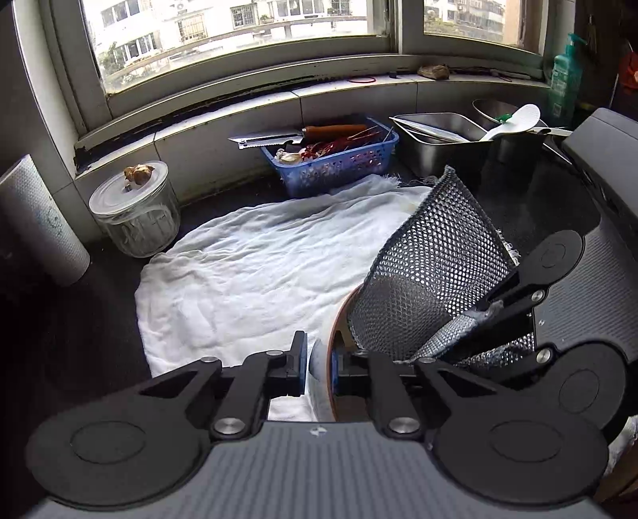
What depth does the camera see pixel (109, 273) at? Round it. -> 30 centimeters
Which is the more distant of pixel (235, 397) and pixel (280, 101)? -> pixel (280, 101)
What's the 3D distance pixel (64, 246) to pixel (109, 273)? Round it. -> 8 centimeters
